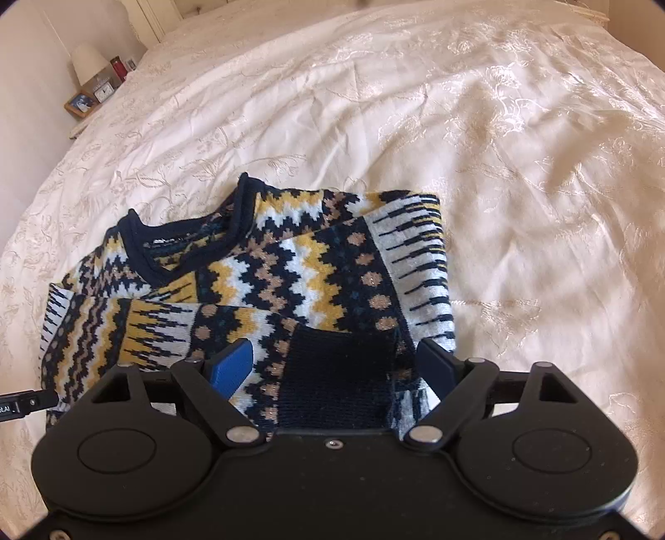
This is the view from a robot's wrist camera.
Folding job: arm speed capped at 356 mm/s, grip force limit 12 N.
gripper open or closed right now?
Open
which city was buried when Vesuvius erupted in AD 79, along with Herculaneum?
Pompeii was buried in that eruption.
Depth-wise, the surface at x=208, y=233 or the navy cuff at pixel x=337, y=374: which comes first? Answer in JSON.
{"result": "navy cuff at pixel x=337, y=374"}
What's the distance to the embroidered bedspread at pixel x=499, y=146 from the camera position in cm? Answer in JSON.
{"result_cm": 23.2}
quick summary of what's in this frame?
A patterned knit sweater in navy, yellow, white and tan lies folded on a bed with a shiny cream bedspread, with a black gripper in the foreground.
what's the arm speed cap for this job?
356 mm/s
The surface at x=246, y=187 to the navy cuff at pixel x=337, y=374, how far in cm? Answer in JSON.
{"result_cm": 18.3}
